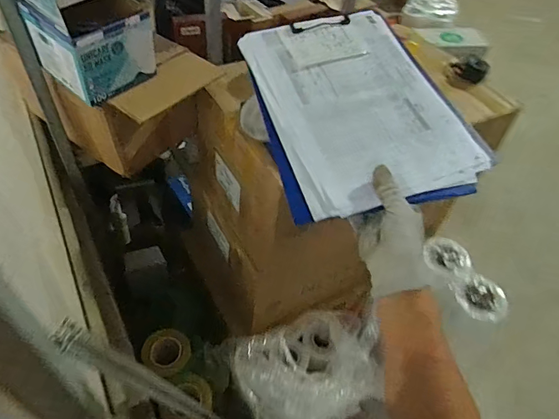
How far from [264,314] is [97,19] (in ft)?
2.59

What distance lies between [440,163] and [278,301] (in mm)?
691

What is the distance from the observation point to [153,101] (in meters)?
0.81

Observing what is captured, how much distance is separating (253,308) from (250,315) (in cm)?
2.5

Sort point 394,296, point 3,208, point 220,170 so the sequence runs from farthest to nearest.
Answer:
point 220,170, point 3,208, point 394,296

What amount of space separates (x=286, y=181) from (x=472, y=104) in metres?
0.75

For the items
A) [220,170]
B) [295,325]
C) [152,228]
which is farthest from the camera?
[152,228]

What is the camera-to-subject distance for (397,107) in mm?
540

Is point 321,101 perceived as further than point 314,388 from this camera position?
No

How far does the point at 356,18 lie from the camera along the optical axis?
623mm

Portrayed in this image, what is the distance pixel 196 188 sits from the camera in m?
1.22

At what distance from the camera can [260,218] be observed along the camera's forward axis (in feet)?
2.92

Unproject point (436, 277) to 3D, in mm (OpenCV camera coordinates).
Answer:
(400, 174, 1067)

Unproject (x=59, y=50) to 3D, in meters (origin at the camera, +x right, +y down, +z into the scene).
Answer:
(-0.411, -0.296, 0.727)

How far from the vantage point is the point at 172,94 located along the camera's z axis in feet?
2.71

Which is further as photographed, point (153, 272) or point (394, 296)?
point (153, 272)

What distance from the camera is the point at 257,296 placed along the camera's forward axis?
1.05 metres

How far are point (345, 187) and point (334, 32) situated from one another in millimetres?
266

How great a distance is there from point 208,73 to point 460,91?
63.4cm

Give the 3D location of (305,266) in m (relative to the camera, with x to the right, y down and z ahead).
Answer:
(0.071, 0.158, 1.126)

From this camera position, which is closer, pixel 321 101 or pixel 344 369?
pixel 321 101

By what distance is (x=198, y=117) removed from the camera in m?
1.06

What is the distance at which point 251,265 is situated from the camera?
3.281ft
